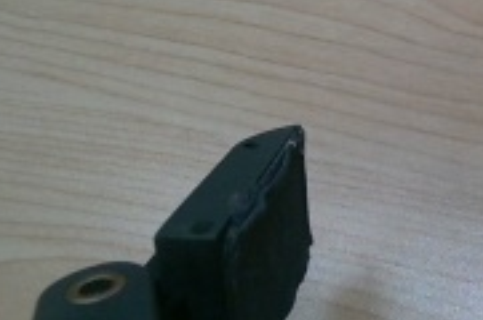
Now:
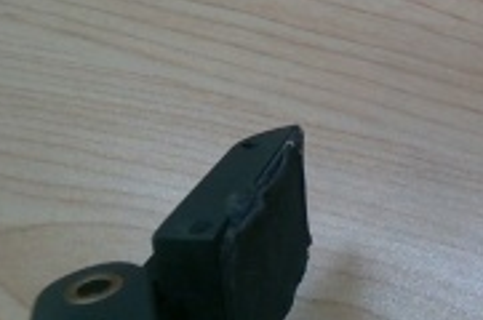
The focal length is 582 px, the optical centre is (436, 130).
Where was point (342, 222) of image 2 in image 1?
hidden
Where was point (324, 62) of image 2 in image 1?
[278, 91]
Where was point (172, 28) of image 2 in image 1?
[135, 64]
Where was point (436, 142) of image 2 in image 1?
[383, 163]
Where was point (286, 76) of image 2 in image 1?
[242, 105]
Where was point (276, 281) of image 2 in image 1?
on the gripper
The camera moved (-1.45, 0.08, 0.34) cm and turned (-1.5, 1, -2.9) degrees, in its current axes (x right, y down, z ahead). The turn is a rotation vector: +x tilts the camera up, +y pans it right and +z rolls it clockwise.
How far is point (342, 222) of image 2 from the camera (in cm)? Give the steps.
Same point in image 1: hidden, so can't triangulate
Estimated depth ≈ 11.9 cm
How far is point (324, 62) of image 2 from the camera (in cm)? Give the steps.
Same point in image 1: (278, 91)
Lens distortion: small
Corrected for the turn = (278, 91) rotated by (1.5, -1, 2.9) degrees = (269, 67)
Shift in x = 269 - 324 = -55 px
Pixels from centre = 269 - 436 = -167 px
Depth = (focal length * move right - pixels from centre * move ahead) / shift = (582 * (-1.45) - (-167) * 0.34) / (-55) = (-843.9 - (-56.78)) / (-55) = -787.12 / (-55) = 14.3 cm
